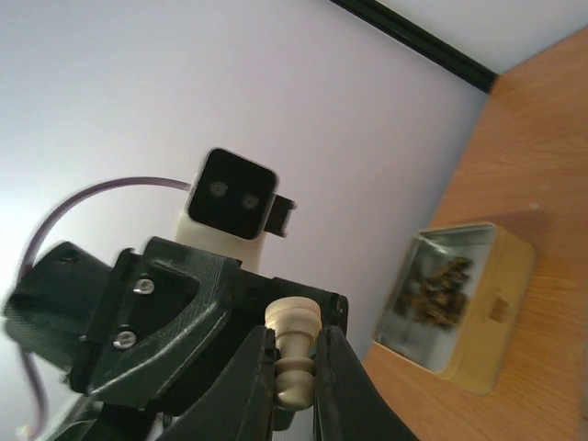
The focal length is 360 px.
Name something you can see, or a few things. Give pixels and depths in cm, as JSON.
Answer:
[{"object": "silver metal tray", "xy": [398, 331], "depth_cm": 53.9}]

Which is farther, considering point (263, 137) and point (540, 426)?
point (263, 137)

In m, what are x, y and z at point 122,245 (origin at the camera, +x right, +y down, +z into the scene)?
(-0.300, 0.047, 0.629)

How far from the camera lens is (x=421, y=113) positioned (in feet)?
2.35

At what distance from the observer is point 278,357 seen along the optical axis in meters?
0.08

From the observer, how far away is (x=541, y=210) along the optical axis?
41.8 centimetres

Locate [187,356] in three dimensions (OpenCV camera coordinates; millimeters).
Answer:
(-32, 41, 108)

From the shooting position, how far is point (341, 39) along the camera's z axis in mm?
696

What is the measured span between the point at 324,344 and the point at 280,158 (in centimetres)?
61.4

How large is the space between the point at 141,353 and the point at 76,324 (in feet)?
0.40

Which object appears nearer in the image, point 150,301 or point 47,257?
point 150,301

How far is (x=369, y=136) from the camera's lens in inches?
27.56

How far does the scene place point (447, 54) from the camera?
2.302 ft

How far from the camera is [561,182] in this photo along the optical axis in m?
0.41

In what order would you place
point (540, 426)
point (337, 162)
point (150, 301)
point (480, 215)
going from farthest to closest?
point (337, 162) > point (480, 215) > point (540, 426) > point (150, 301)

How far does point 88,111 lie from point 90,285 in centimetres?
53.1

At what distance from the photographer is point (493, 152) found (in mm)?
569

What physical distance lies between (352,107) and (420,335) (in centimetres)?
43.0
